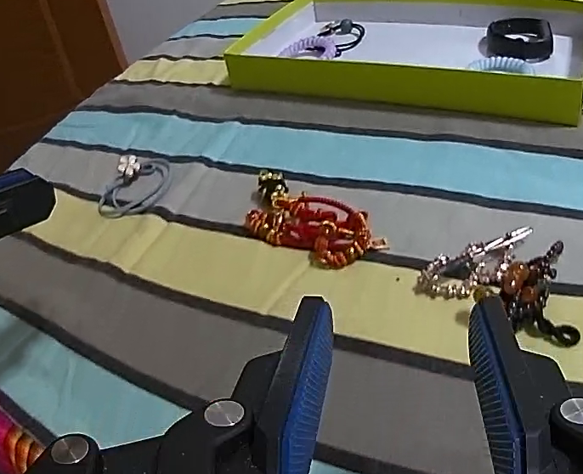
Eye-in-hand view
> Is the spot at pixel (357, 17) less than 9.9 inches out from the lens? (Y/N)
N.
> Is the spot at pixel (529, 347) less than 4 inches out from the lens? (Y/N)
N.
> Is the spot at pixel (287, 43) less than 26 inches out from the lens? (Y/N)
Y.
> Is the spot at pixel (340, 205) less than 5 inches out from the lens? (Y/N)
N.
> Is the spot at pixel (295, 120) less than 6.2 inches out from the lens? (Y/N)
N.
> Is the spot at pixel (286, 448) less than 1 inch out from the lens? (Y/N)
N.
